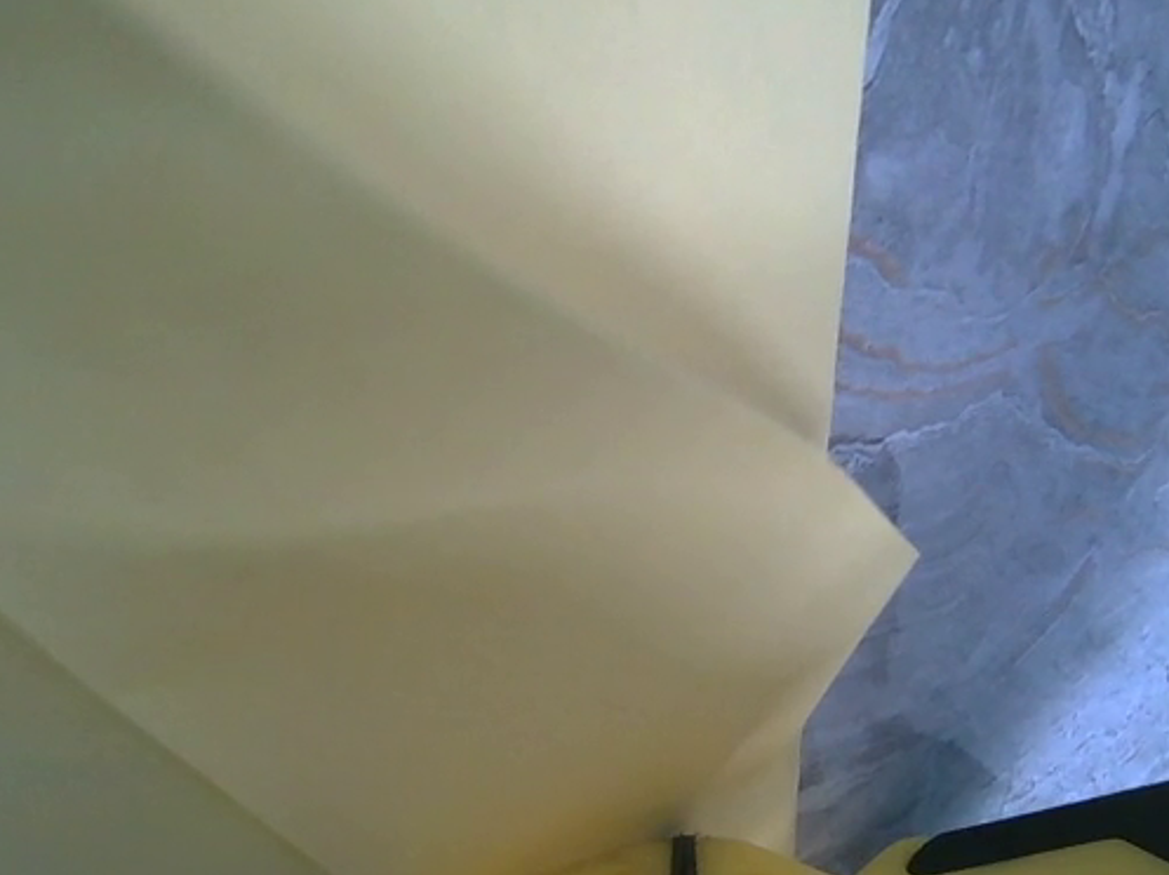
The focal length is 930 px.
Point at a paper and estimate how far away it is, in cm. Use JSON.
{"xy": [464, 570], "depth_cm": 6.3}
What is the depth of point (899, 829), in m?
0.133
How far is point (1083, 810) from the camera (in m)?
0.110
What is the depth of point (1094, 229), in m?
0.108
